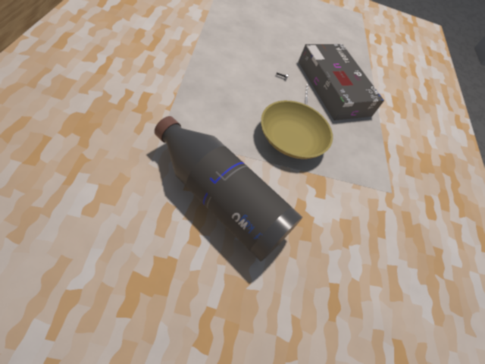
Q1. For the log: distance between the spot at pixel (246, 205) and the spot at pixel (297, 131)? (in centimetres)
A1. Approximately 19.7 centimeters.

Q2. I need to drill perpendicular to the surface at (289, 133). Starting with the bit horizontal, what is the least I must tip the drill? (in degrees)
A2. Approximately 90°.

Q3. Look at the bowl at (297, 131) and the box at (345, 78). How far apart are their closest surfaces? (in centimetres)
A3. Approximately 4.0 centimeters.

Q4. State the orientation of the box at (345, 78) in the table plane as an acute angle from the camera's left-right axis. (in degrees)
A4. Approximately 71°.

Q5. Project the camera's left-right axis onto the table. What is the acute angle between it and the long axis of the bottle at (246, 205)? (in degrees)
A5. Approximately 44°.

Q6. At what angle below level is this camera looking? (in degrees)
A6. Approximately 54°.

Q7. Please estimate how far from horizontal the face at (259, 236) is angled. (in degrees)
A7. Approximately 55°.

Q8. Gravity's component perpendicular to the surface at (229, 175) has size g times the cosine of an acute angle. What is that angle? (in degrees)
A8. Approximately 12°.

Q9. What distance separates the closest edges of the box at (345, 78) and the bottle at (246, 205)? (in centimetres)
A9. Approximately 20.9 centimeters.

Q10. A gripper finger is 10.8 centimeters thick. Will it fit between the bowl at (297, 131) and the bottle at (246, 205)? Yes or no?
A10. No.

